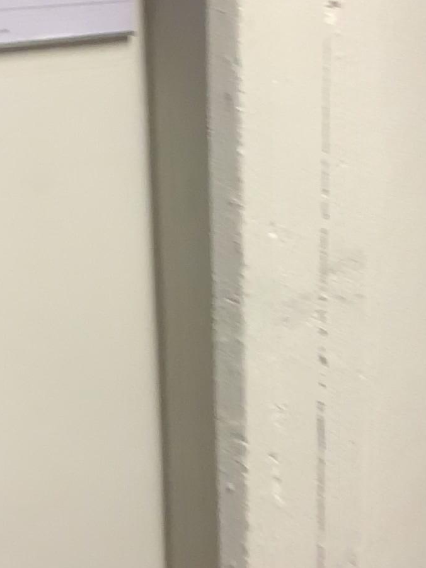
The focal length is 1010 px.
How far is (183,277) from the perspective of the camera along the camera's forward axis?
1.14 meters

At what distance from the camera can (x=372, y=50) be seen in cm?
122

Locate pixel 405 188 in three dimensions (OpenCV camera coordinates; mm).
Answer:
(253, -127, 1334)

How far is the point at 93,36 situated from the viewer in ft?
3.42

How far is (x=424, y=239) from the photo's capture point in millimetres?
1397

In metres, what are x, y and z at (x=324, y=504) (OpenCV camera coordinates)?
(0.15, 0.29, 1.34)

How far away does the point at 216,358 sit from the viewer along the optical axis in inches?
44.9

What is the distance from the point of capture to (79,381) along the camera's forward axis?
114 cm

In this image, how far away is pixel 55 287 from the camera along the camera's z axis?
1.09 m

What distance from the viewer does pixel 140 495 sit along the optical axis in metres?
1.25

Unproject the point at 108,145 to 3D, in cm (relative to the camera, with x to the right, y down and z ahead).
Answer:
(-12, -15, 109)

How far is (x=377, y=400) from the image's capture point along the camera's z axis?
140 cm
